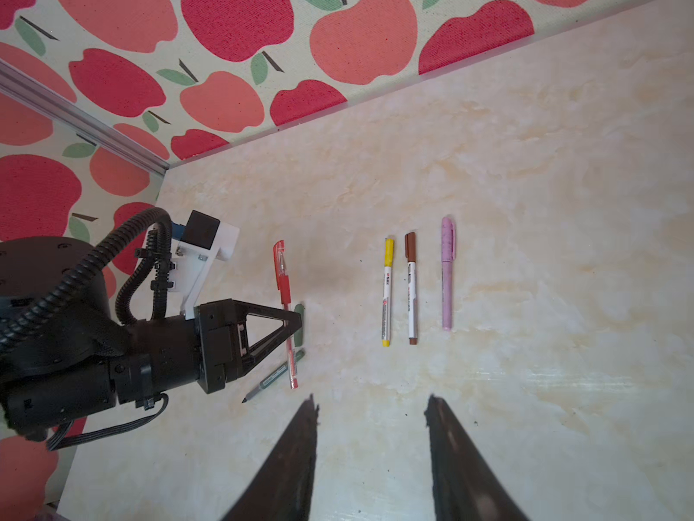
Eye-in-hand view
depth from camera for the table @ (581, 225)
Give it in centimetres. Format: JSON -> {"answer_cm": 30.7}
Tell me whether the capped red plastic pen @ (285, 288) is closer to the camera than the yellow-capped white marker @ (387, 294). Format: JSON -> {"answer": true}
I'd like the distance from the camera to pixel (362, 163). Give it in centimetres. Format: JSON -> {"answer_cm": 49.2}
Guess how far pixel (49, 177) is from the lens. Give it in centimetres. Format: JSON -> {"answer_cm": 67.8}
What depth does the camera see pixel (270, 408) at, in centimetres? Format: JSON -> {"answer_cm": 44.4}
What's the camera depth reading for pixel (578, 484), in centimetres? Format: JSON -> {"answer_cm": 25.6}
